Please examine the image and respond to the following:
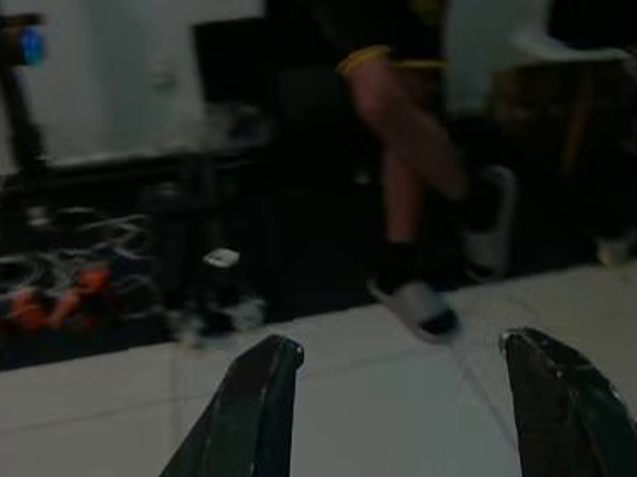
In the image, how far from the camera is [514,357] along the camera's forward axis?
10.9cm

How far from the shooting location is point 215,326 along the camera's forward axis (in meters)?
1.454

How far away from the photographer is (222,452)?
7.8 cm

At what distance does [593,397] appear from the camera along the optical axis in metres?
0.083

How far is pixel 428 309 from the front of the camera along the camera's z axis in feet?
4.572

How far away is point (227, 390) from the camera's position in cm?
9.0

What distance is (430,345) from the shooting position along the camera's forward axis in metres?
1.362

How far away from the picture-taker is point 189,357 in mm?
1407
